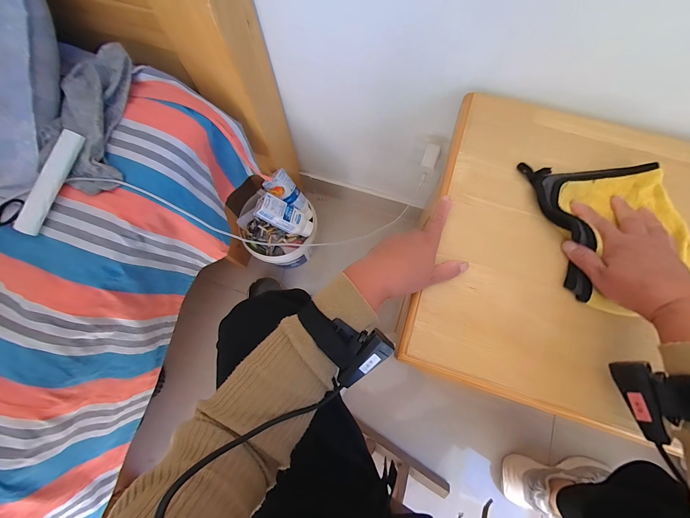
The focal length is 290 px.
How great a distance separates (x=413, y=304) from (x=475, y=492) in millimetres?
642

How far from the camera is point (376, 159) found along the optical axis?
723 millimetres

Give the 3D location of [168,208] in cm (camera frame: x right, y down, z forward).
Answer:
(-27.1, -7.8, 44.9)

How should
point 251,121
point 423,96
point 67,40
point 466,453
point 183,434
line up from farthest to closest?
1. point 466,453
2. point 423,96
3. point 251,121
4. point 67,40
5. point 183,434

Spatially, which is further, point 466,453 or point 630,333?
point 466,453

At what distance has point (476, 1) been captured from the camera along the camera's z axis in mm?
556

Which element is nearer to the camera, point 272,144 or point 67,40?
point 67,40

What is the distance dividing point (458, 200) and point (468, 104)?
0.158 meters

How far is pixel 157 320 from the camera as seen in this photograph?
20.45 inches

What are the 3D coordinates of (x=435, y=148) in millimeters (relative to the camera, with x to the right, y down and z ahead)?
(172, -211, 559)

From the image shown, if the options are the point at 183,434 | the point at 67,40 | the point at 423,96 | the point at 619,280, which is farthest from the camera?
the point at 423,96

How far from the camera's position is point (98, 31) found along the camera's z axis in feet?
1.400

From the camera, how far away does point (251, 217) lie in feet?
2.393

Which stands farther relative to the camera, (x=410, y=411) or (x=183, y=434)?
(x=410, y=411)

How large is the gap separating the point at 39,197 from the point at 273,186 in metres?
0.376

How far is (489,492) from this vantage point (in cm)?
68.8

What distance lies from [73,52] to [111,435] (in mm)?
586

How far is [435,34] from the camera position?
0.565 meters

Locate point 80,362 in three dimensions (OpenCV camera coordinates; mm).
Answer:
(-357, 140, 396)

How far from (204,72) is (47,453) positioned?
0.575 metres

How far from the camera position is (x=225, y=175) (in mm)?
592

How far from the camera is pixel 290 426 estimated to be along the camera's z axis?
286mm

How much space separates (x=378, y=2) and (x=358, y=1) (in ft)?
0.118
